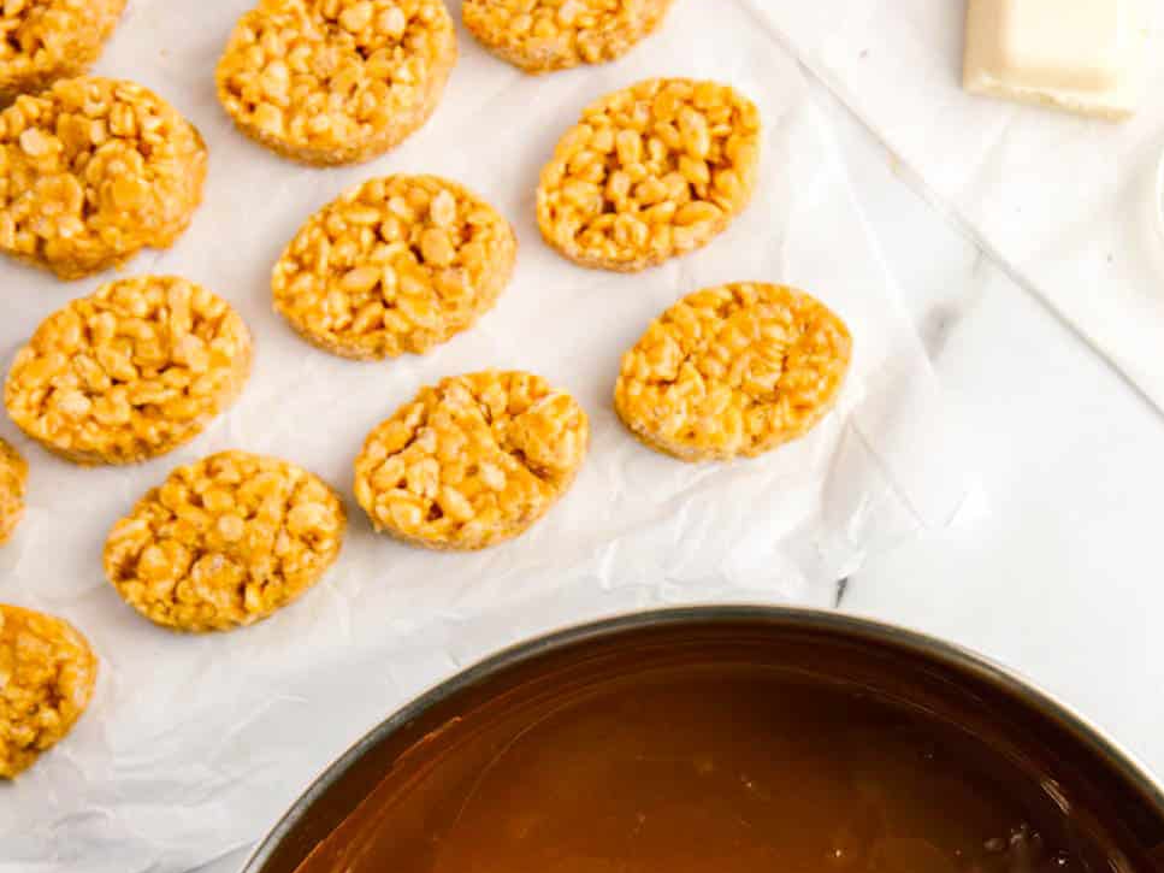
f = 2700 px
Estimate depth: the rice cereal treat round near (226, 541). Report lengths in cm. Maybe 60.3 centimetres.
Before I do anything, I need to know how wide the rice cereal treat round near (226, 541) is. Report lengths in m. Probably around 0.038 metres.
